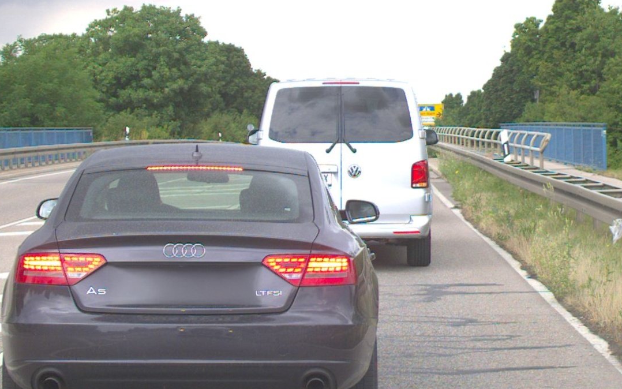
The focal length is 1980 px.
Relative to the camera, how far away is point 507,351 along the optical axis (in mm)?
13443

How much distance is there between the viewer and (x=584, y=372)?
481 inches

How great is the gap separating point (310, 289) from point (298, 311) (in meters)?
0.13

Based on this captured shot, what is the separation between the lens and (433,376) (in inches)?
476

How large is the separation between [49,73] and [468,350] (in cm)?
6630

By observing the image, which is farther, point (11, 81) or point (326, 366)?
point (11, 81)

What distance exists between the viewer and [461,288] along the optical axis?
1828cm

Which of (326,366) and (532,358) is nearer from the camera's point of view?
(326,366)

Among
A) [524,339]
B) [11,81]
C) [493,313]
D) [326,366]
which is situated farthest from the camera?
[11,81]

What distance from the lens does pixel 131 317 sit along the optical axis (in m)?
8.93

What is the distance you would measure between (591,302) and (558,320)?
3.54 feet

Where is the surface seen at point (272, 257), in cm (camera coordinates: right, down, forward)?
(-17, 28, 892)

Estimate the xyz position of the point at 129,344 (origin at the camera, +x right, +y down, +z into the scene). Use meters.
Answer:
(-0.80, 0.66, 8.78)

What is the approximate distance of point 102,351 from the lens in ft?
28.9

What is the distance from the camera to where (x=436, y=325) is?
15.2 meters

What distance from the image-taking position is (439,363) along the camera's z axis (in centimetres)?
1284

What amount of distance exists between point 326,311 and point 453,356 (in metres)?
4.32

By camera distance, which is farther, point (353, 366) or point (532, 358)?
point (532, 358)

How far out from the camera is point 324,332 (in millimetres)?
8904

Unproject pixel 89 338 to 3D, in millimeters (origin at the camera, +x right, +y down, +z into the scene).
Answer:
(-981, 634, 8837)

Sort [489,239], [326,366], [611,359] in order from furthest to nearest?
[489,239], [611,359], [326,366]

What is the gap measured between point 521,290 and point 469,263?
308cm

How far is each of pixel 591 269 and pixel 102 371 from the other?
9.28 m
